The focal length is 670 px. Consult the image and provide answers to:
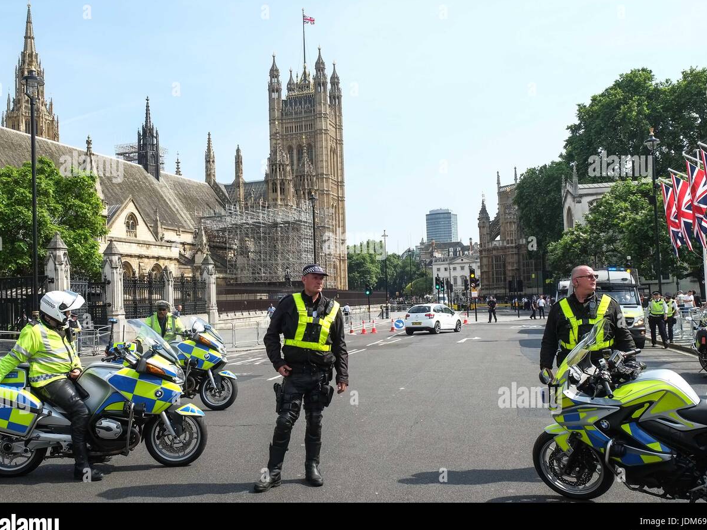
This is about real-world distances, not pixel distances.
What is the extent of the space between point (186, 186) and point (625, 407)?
77.8 metres

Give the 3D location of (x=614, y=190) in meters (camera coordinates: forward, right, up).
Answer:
(40.73, 15.77, 4.49)

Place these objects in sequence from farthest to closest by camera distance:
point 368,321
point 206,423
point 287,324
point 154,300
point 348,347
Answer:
1. point 368,321
2. point 154,300
3. point 348,347
4. point 206,423
5. point 287,324

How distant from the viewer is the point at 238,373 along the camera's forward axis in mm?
15442

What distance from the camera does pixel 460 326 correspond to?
31.5 metres

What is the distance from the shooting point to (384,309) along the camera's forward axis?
202 feet

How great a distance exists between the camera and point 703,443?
4.51 metres

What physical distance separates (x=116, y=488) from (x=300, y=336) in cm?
204

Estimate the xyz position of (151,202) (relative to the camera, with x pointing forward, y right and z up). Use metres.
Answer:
(64.67, -19.37, 5.98)

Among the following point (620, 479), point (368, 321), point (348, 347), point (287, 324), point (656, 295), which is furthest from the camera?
point (368, 321)

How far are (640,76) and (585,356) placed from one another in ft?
173

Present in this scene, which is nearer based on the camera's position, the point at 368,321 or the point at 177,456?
the point at 177,456

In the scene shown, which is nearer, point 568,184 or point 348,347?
point 348,347

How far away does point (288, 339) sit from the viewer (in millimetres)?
5659

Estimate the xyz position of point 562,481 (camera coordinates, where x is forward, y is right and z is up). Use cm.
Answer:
(518, 162, -168)

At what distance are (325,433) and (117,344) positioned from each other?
8.95 ft

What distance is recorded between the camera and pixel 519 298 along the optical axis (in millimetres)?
62158

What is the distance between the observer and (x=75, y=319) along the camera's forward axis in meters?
7.52

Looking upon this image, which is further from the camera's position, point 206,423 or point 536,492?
point 206,423

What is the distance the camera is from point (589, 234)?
4093cm

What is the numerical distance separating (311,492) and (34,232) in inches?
664

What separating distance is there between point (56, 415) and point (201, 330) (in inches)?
176
